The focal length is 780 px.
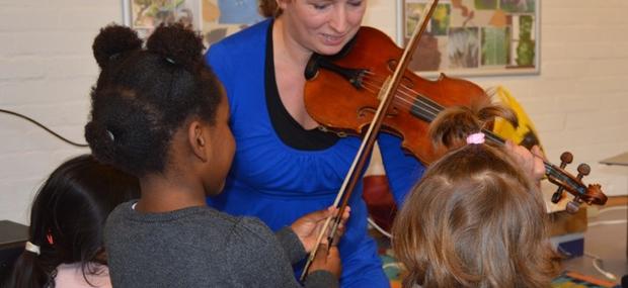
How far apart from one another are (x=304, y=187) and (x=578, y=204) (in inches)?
23.0

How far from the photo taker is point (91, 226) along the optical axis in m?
1.66

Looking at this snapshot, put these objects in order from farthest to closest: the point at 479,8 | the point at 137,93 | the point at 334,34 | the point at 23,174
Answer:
1. the point at 479,8
2. the point at 23,174
3. the point at 334,34
4. the point at 137,93

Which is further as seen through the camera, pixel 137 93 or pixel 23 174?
pixel 23 174

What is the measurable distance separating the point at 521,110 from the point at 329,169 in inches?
65.2

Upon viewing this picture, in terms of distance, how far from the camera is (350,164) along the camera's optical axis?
68.4 inches

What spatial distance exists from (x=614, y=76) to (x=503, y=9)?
80 centimetres

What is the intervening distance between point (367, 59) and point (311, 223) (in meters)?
0.51

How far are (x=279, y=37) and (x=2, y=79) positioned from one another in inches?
51.6

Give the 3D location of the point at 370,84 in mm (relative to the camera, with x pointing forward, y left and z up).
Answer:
(1822, -132, 140)

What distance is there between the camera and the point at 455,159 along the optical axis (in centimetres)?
134

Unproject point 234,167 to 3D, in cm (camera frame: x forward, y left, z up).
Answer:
(170, 17, -5)

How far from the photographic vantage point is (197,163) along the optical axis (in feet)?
4.15

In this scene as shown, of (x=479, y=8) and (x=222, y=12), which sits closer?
(x=222, y=12)

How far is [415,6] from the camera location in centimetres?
335

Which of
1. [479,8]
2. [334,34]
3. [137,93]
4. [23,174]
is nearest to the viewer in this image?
[137,93]

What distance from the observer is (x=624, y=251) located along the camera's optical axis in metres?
3.27

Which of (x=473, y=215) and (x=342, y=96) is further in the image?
(x=342, y=96)

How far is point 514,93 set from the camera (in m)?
3.71

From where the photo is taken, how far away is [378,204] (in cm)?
318

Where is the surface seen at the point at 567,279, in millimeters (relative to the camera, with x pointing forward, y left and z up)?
(2906, -949, -507)

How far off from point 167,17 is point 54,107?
20.6 inches

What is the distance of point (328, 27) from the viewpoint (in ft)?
5.43
